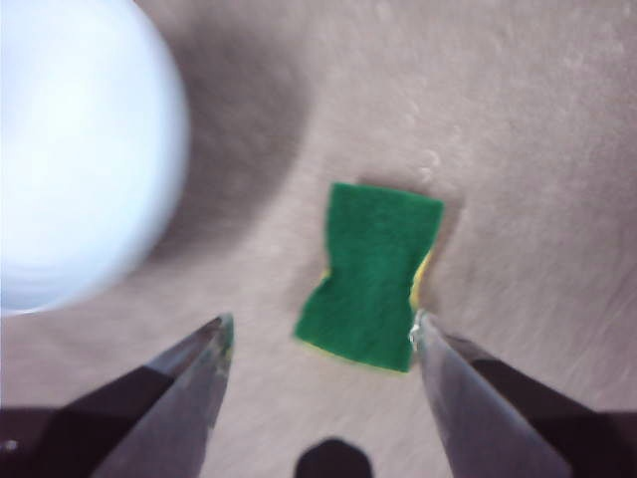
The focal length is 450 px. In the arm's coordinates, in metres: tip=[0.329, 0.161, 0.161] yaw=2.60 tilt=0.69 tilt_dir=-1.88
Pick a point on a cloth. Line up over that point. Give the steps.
Cloth: at (373, 276)
Going straight down, the gripper lands at: (363, 348)
Gap right in the image ≈ 0.007 m
Gap up in the image ≈ 0.038 m
Image right, in the arm's axes = (cos(yaw), sin(yaw)) = (cos(2.60), sin(2.60)) = (-0.857, 0.516)
Image up, in the arm's axes = (-sin(yaw), cos(yaw)) = (-0.516, -0.857)
Move = gap right × image right + gap up × image up = 0.007 × (-0.857, 0.516) + 0.038 × (-0.516, -0.857) = (-0.026, -0.029) m
New position = tip + move = (0.329, 0.161) + (-0.026, -0.029) = (0.303, 0.132) m
Length of the move = √((-0.026)² + (-0.029)²) = 0.039 m
Lined up to begin with (within 0.02 m)? 0.039 ≥ 0.02, so no
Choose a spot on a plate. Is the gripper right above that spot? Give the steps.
Plate: at (80, 150)
Going straight down, the gripper lands at: (363, 348)
Gap right in the image ≈ -0.208 m
Gap up in the image ≈ 0.142 m
Image right, in the arm's axes = (cos(yaw), sin(yaw)) = (cos(2.60), sin(2.60)) = (-0.857, 0.516)
Image up, in the arm's axes = (-sin(yaw), cos(yaw)) = (-0.516, -0.857)
Move = gap right × image right + gap up × image up = -0.208 × (-0.857, 0.516) + 0.142 × (-0.516, -0.857) = (0.105, -0.229) m
New position = tip + move = (0.329, 0.161) + (0.105, -0.229) = (0.434, -0.068) m
Length of the move = √(0.105² + (-0.229)²) = 0.252 m
Lined up (within 0.02 m)? 0.252 ≥ 0.02, so no
